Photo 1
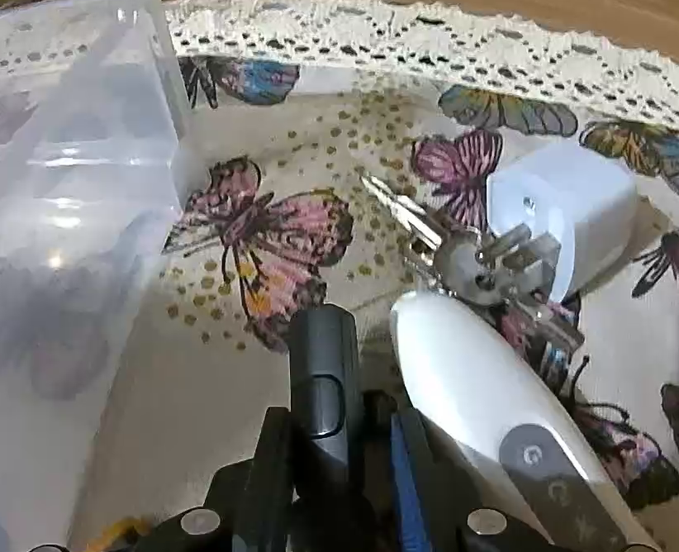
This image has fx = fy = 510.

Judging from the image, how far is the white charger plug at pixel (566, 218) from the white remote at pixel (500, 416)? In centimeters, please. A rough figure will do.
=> 5
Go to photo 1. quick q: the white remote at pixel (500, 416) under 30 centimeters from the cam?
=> Yes
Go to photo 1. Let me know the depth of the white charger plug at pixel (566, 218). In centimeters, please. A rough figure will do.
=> 12
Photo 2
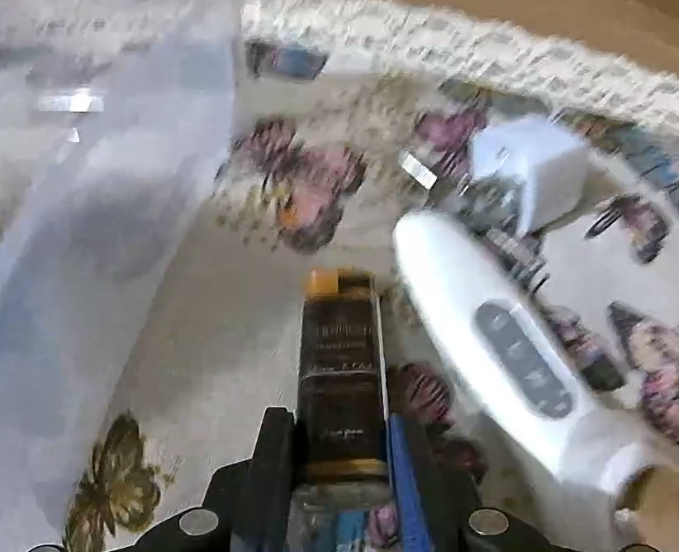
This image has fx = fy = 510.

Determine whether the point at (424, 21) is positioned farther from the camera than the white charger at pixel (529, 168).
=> Yes
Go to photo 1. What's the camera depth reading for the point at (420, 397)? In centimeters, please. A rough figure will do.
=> 12
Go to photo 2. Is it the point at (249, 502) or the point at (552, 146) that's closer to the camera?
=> point at (249, 502)
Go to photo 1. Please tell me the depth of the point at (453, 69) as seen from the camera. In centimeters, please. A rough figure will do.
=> 20
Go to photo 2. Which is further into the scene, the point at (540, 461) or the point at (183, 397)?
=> point at (183, 397)
